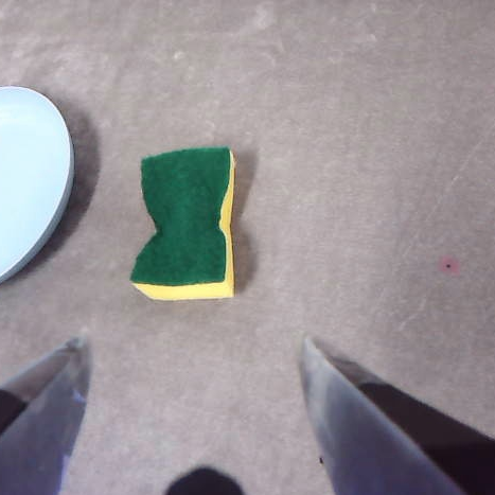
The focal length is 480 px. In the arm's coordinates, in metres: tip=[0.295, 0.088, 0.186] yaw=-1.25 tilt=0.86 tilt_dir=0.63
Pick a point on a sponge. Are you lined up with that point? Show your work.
Sponge: at (184, 262)
Where the gripper would land, going straight down: (291, 415)
Gap right in the image ≈ -0.055 m
Gap up in the image ≈ 0.089 m
Image right, in the arm's axes = (cos(yaw), sin(yaw)) = (cos(-1.25), sin(-1.25)) = (0.315, -0.949)
Image up, in the arm's axes = (-sin(yaw), cos(yaw)) = (0.949, 0.315)
Move = gap right × image right + gap up × image up = -0.055 × (0.315, -0.949) + 0.089 × (0.949, 0.315) = (0.067, 0.080) m
Target = tip + move = (0.295, 0.088) + (0.067, 0.080) = (0.362, 0.168) m
Length of the move = √(0.067² + 0.080²) = 0.104 m
Lined up (within 0.02 m)? 0.104 ≥ 0.02, so no
